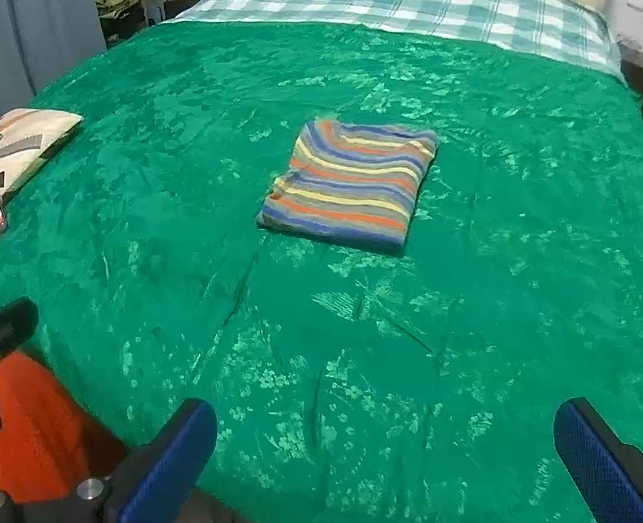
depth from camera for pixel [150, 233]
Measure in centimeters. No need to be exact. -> 53 centimeters
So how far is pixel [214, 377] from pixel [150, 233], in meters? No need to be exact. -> 0.25 meters
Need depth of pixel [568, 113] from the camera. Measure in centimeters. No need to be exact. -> 71 centimeters
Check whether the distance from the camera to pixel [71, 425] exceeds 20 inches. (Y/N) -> N
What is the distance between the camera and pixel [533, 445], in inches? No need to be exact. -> 12 inches
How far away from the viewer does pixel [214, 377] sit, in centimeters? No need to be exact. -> 38 centimeters
